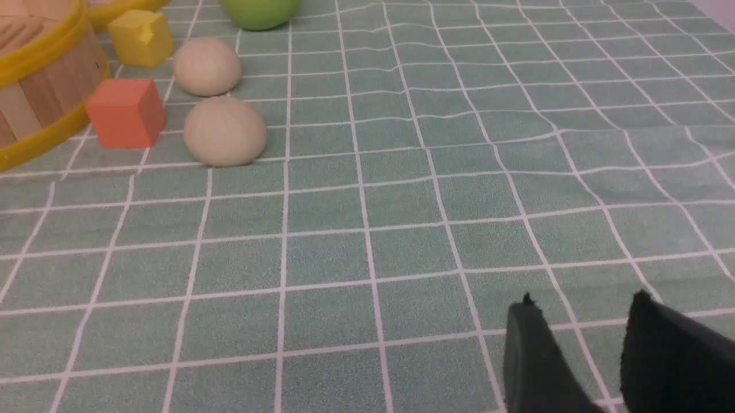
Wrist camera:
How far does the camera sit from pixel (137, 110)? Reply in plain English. From the lens, pixel (137, 110) is about 0.35 metres away.
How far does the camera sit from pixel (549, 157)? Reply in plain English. From the lens, pixel (549, 157) is about 0.35 metres away.
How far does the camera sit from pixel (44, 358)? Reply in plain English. From the lens, pixel (44, 358) is about 0.25 metres away.
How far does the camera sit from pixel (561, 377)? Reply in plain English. From the lens, pixel (561, 377) is about 0.08 metres away.
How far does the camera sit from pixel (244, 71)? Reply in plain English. From the lens, pixel (244, 71) is about 0.45 metres away.
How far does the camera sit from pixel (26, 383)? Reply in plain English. From the lens, pixel (26, 383) is about 0.24 metres away.
